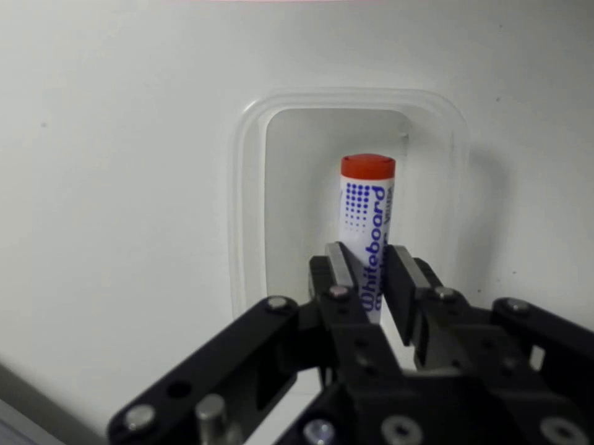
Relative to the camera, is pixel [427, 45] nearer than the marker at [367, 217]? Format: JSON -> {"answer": false}
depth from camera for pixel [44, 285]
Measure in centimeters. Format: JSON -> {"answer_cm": 29.3}
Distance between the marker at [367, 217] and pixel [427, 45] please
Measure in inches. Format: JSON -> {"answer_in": 5.1}
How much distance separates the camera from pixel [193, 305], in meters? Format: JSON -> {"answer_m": 0.301}
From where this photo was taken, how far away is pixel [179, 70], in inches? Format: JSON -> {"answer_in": 9.6}
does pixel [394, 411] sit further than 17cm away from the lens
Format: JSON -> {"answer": false}
